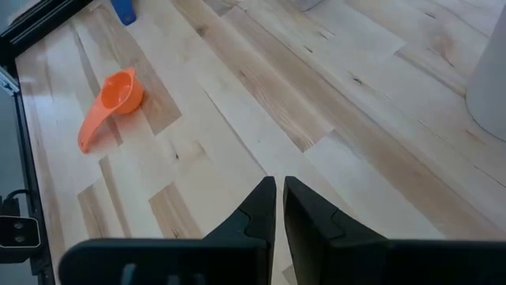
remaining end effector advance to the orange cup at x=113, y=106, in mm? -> Approximately 252 mm.
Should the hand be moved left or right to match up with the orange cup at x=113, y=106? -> Going by the photo, left.
